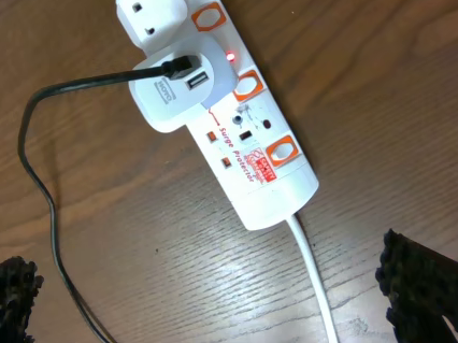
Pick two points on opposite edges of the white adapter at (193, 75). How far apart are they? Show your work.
True size ≈ 6.4 cm
Opposite edges: (138, 105), (225, 58)
Apparent size = √((225 - 138)² + (105 - 58)²) = 99 px
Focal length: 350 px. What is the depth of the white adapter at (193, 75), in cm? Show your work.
Depth = focal length × true size / apparent size = 350 × 6.4 / 99 = 22.6 cm
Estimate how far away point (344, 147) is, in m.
0.269
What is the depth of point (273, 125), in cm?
25.3
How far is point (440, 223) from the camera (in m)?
0.268
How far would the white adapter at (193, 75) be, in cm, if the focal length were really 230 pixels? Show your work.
Depth = focal length × true size / apparent size = 230 × 6.4 / 99 = 14.9 cm
